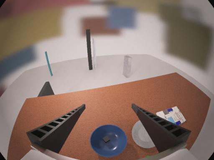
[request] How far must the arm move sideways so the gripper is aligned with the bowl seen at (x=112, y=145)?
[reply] right by 0.017 meters
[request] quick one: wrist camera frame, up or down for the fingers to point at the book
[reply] down
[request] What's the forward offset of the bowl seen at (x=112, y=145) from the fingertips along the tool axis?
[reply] approximately 0.093 meters
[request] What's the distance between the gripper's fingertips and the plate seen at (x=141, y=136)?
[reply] approximately 0.279 meters
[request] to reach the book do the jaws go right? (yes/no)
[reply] yes
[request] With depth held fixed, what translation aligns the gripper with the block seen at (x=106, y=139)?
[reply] left by 0.007 meters and down by 0.187 meters
